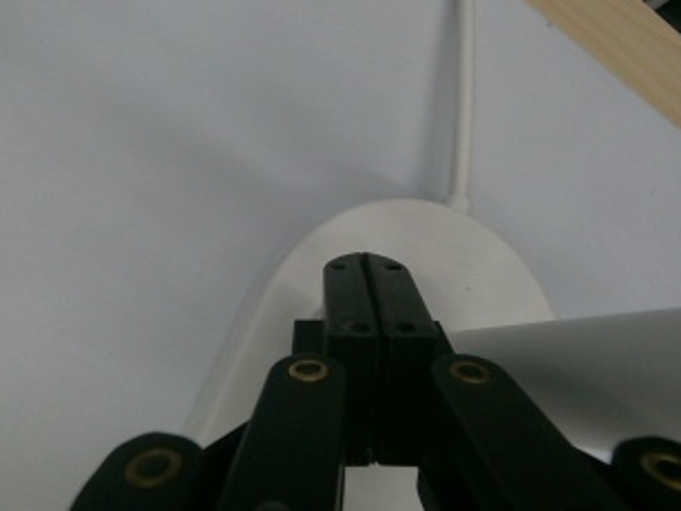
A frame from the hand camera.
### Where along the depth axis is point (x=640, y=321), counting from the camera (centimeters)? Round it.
about 8 centimeters

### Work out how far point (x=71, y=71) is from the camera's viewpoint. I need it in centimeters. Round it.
about 14 centimeters

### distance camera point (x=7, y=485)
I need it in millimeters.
about 114 millimeters

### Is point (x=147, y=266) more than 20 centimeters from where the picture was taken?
no

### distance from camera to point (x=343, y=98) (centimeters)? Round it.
about 18 centimeters

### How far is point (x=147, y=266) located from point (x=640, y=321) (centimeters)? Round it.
about 12 centimeters

